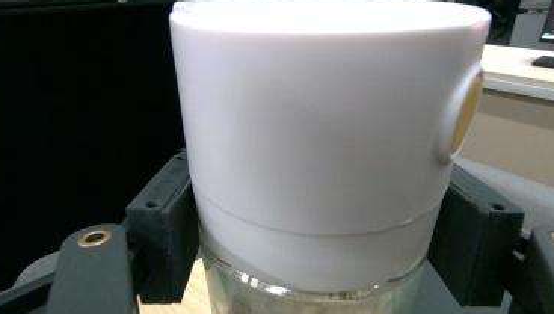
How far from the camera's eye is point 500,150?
137.0 centimetres

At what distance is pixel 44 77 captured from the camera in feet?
3.380

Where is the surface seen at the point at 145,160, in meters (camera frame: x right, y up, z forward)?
(-0.548, -0.015, 1.366)

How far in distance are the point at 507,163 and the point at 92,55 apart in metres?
1.659

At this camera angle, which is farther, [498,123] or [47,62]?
[498,123]

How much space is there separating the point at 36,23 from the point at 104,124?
1.232ft

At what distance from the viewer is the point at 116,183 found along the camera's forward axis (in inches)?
52.05

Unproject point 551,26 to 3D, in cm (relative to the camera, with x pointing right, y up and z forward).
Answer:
(124.4, 59.2, 146.5)

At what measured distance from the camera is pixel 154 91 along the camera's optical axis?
1276mm

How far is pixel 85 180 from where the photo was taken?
123.2 cm

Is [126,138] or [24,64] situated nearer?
[24,64]

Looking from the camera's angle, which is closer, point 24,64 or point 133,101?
point 24,64

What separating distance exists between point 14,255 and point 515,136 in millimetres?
1944

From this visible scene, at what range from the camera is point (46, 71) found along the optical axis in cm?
102.7

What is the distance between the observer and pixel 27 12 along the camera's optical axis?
949 mm

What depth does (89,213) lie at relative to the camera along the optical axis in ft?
4.251

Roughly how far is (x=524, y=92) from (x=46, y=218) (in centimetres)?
183.7

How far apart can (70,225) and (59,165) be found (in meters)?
0.262

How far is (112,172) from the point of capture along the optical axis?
129.2 centimetres

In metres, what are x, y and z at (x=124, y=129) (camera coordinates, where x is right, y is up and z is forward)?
(-0.587, 0.108, 1.255)

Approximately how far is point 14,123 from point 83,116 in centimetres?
19.6
